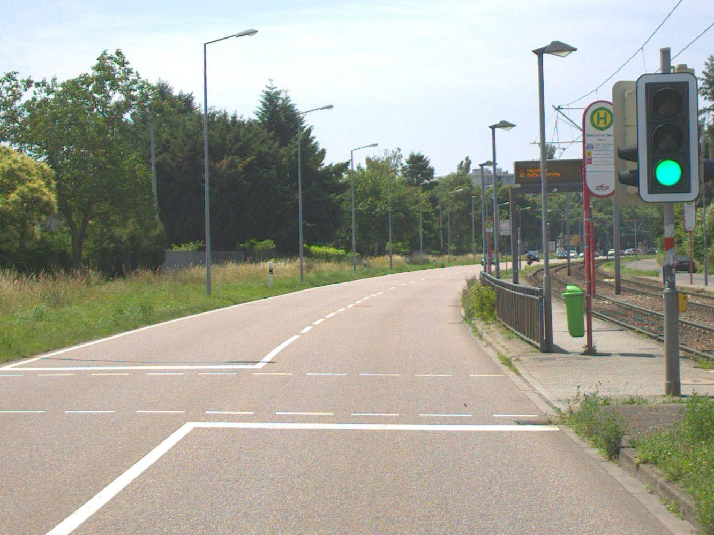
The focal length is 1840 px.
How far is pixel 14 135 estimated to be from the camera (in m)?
76.5

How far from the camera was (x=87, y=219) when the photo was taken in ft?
260

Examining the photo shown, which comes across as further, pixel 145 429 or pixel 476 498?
pixel 145 429

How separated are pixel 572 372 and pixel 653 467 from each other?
35.9ft

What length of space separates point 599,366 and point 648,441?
34.9 ft

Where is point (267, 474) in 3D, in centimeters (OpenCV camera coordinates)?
(-63, 145, 1294)

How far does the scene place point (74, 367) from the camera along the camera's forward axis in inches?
981

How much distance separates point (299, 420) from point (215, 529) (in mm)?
6771

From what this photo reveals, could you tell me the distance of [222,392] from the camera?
20381 mm

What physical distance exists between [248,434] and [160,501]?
14.5 ft

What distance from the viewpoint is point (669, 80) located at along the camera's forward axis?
19319 millimetres

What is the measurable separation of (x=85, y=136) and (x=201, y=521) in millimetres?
68833

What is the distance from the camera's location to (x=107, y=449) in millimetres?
14434

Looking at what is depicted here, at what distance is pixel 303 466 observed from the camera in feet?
43.8

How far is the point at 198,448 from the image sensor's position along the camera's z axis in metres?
14.5

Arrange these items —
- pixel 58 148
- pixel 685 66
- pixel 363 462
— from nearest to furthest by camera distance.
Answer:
pixel 363 462 → pixel 685 66 → pixel 58 148

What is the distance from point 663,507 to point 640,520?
2.11ft

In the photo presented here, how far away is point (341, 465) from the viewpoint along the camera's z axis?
13404 mm

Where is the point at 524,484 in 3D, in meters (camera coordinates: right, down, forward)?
(1.12, 1.45, 12.30)

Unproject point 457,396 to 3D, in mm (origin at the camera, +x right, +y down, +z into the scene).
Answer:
(1094, 1406, 20027)

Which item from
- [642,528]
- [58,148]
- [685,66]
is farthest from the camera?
[58,148]

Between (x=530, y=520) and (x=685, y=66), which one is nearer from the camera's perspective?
(x=530, y=520)

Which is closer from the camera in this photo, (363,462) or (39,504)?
(39,504)
